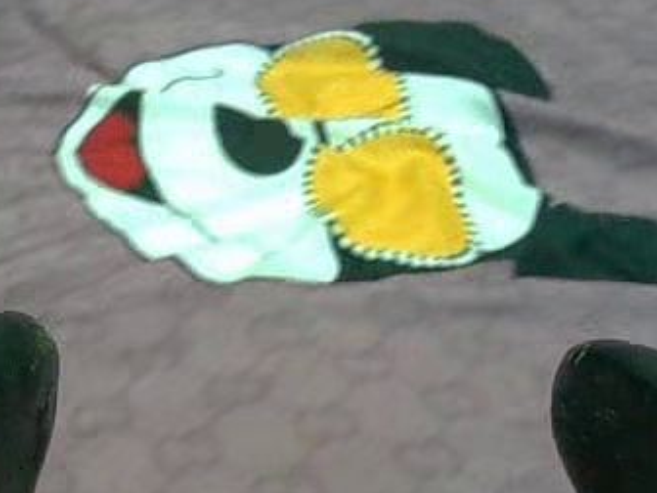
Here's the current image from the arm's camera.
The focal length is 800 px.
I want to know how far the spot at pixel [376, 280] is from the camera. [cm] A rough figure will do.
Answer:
Maybe 27 centimetres.
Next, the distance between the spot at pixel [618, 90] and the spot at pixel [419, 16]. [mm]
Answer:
Around 111 millimetres.
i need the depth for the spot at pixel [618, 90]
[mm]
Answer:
Its depth is about 418 millimetres.
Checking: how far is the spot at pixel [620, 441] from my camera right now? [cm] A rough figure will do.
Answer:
Maybe 9 centimetres.
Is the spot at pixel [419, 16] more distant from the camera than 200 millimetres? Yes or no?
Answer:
Yes.
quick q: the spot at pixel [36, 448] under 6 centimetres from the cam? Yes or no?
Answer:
No.
